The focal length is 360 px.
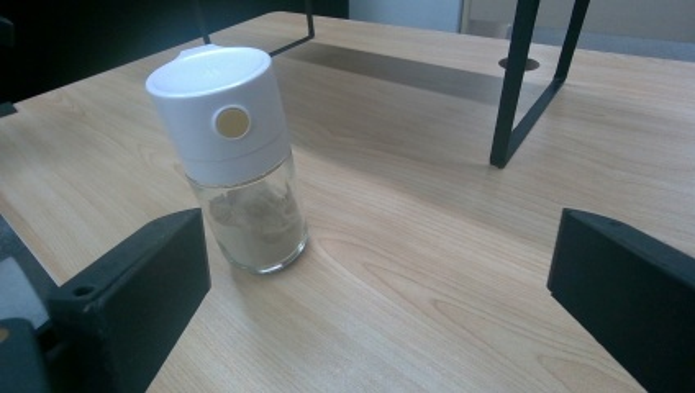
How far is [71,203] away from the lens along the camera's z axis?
369 mm

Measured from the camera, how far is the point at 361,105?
47.7 centimetres

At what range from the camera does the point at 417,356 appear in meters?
0.219

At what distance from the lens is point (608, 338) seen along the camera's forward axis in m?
0.077

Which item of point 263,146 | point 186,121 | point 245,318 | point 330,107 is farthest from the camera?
point 330,107

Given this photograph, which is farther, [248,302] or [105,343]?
[248,302]

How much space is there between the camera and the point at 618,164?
0.338m

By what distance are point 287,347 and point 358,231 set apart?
0.111 meters

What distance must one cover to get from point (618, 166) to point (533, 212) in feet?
0.375

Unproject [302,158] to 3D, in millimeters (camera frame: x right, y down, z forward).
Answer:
(-49, -42, 395)

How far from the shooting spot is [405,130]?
1.375 feet

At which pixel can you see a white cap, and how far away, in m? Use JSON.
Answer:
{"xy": [236, 161], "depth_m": 0.201}

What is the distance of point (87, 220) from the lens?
347mm

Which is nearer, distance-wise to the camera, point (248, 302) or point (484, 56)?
point (248, 302)

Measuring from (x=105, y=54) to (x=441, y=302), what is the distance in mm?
1071

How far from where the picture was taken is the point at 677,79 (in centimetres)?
45.4

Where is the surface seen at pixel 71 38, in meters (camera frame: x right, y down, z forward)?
(-0.690, -0.395, 0.885)

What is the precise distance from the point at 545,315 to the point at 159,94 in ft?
0.862
